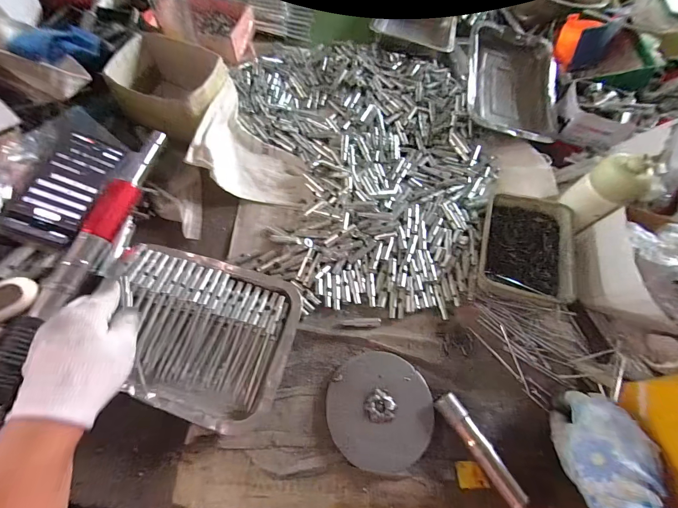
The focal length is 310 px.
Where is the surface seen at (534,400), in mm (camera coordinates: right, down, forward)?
(248, 186, 398)

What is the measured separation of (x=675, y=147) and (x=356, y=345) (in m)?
0.530

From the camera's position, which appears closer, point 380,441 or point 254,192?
point 380,441

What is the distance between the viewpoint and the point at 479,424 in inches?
15.09

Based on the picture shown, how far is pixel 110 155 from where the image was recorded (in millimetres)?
452

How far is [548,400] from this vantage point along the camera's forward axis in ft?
1.292

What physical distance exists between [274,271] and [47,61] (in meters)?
0.416

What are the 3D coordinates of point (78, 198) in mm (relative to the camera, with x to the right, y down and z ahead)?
(-349, -75, 420)

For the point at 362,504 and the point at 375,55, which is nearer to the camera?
the point at 362,504

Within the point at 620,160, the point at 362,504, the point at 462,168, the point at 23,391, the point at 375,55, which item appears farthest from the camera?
the point at 375,55

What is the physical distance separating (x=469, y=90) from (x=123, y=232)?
630mm

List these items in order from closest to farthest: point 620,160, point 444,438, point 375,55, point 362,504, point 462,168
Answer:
1. point 362,504
2. point 444,438
3. point 620,160
4. point 462,168
5. point 375,55

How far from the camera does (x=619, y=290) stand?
16.73 inches

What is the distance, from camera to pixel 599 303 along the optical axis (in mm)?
435

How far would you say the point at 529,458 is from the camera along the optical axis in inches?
14.63

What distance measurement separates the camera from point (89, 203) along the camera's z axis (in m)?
0.425

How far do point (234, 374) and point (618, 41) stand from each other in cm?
99.7

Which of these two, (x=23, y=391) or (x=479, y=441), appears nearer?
(x=23, y=391)

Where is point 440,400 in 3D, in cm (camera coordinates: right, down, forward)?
(12.1, 17.6, 37.5)

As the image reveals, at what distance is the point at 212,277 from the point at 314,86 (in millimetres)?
459

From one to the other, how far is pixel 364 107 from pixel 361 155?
12.0 cm

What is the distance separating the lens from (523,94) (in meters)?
0.636

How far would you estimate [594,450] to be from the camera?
304 millimetres
